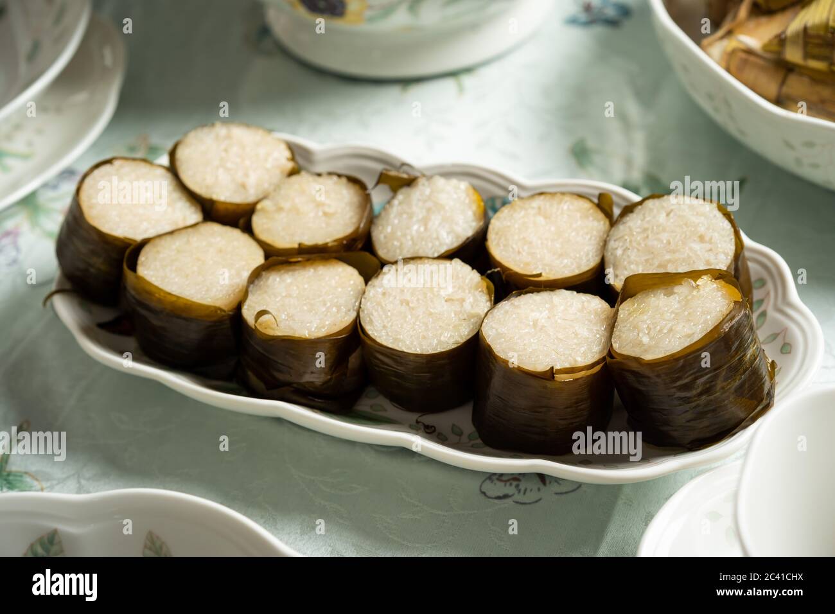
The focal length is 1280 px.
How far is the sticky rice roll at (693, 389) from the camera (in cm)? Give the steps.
Opposite edges: (692, 271), (692, 450)
True span ≈ 7.3 cm
Span in the image = 450 − 271 = 179 px
Distance from the camera = focal length × true span / span in the image = 1280 × 7.3 / 179 = 52.2 cm
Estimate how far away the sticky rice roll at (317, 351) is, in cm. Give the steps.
Opposite edges: (322, 253), (322, 410)
True span ≈ 7.0 cm
Span in the image = 410 − 253 = 157 px
Distance from the camera = focal length × true span / span in the image = 1280 × 7.0 / 157 = 57.1 cm
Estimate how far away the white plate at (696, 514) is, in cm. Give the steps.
Opposite edges: (636, 554), (743, 554)
True span ≈ 4.2 cm
Span in the image = 743 − 636 = 107 px
Distance from the camera = focal length × true span / span in the image = 1280 × 4.2 / 107 = 50.2 cm
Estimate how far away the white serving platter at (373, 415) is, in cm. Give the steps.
Opposite edges: (57, 279), (790, 396)
True span ≈ 32.3 cm
Span in the image = √((790 − 57)² + (396 − 279)²) = 742 px
Distance from the camera = focal length × true span / span in the image = 1280 × 32.3 / 742 = 55.7 cm
